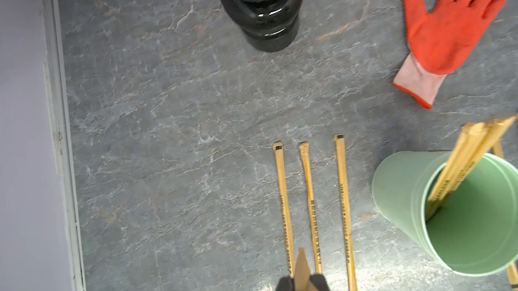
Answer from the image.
Question: What horizontal direction in the frame should the mint-green cup at (475, 236) be shifted so that it lines up with the gripper?
(a) left
(b) right
Answer: (a)

Question: Would a 0.062m forward shift leave the gripper's fingertips short of the mint-green cup at (475, 236)?
(a) Yes
(b) No
Answer: (a)

